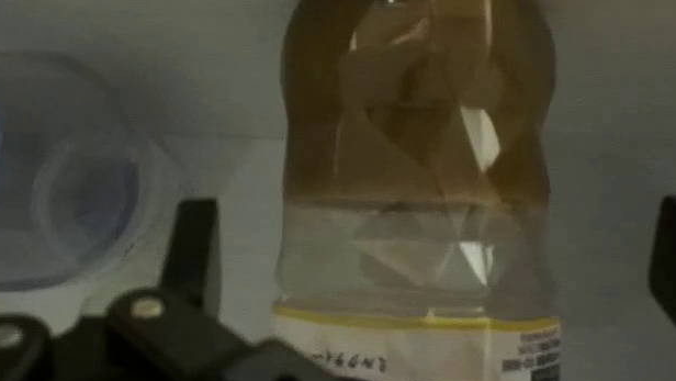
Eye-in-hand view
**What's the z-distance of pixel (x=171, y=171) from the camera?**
357 millimetres

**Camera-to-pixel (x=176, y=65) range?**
274 millimetres

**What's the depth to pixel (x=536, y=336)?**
187 millimetres

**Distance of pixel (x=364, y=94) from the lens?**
182 millimetres

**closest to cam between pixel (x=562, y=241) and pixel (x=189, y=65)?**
Pixel (x=189, y=65)

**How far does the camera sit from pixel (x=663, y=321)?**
463 millimetres

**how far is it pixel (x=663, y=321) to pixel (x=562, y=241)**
73 millimetres

